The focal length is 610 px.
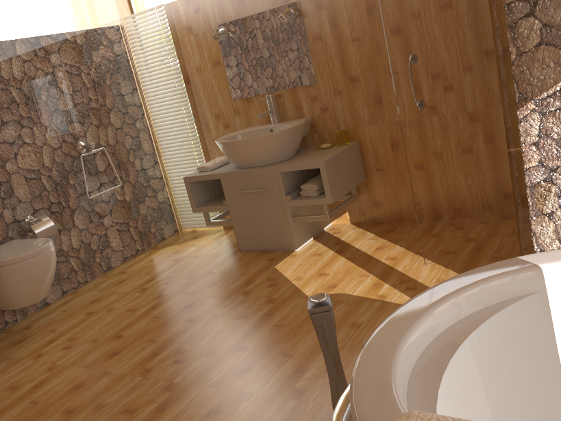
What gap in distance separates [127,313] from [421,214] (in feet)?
5.84

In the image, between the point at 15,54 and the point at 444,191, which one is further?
the point at 15,54

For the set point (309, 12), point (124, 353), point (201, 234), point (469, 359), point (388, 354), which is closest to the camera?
point (388, 354)

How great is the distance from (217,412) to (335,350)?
637mm

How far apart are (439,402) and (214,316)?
2143mm

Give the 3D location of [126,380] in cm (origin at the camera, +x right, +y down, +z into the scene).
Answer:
(-71, 78, 274)

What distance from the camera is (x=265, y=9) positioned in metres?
4.05

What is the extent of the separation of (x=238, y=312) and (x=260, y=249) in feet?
3.11

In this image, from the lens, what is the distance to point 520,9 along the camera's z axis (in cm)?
214

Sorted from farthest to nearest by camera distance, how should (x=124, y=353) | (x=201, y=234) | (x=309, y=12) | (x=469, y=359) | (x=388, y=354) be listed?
(x=201, y=234), (x=309, y=12), (x=124, y=353), (x=469, y=359), (x=388, y=354)

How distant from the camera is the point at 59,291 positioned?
162 inches

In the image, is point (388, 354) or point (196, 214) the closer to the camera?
point (388, 354)

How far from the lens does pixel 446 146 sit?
3.10m

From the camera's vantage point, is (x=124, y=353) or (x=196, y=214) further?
(x=196, y=214)

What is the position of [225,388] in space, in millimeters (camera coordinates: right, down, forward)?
(-228, 732, 2474)

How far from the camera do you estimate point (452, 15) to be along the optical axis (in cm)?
298

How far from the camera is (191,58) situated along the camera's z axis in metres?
4.49

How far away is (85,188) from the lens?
4331 mm

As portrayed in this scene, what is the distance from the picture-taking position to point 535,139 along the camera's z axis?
2248 millimetres

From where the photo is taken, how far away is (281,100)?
13.8 feet

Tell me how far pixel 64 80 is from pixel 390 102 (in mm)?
2247

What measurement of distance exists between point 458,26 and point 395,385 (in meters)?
2.42

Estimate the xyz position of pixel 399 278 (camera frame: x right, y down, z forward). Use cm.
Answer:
(62, 35, 315)
